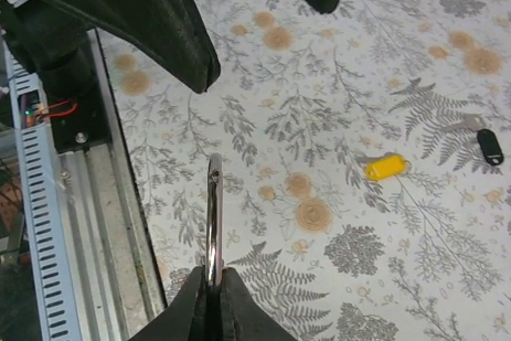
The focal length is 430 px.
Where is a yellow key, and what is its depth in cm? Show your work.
Position in the image: (389, 166)
Edge pixels: (366, 174), (404, 161)
Size in pixels = √((404 − 366)² + (174 − 161)²) = 40 px
True size ≈ 4.8 cm
Depth = focal length × true size ÷ size in pixels = 430 × 4.8 ÷ 40 = 51.6 cm
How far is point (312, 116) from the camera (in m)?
0.53
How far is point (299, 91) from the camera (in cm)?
54.8
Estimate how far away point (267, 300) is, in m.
0.45
